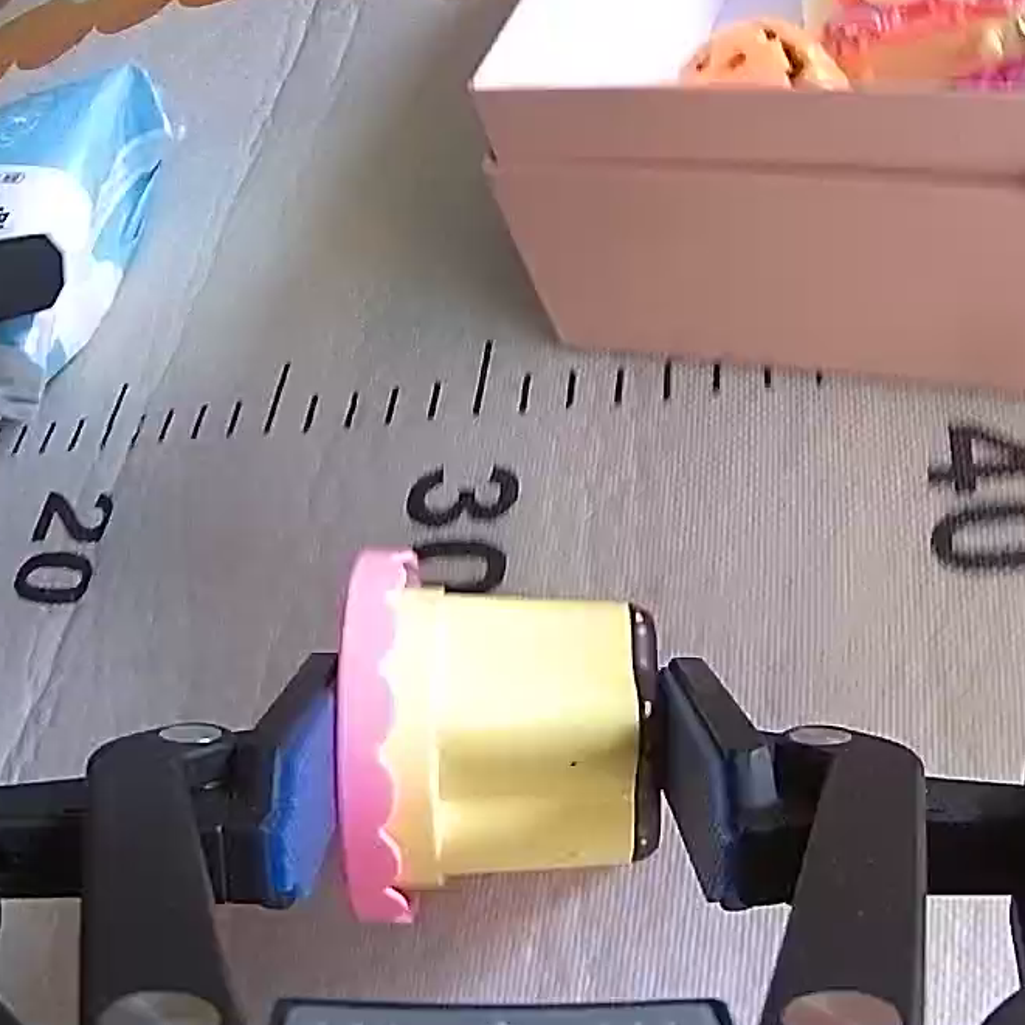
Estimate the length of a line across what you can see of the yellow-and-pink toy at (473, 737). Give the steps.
Physical size ≈ 3.2 cm
Opposite edges: (337, 737), (642, 737)
Size in the image = 642 − 337 = 305 px
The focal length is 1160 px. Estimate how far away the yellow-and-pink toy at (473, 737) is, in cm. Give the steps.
Depth = focal length × physical size ÷ size in the image = 1160 × 3.2 ÷ 305 = 12.2 cm
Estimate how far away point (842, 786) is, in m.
0.085
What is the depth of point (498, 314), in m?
0.259
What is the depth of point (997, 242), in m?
0.173
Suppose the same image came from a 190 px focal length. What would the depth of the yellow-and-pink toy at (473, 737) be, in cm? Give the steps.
Depth = focal length × physical size ÷ size in the image = 190 × 3.2 ÷ 305 = 2.0 cm
